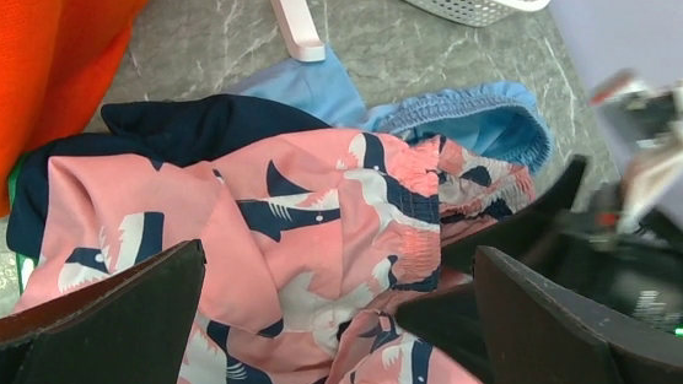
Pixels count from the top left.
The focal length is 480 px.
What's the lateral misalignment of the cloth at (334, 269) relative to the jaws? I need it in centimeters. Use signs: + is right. -0.8
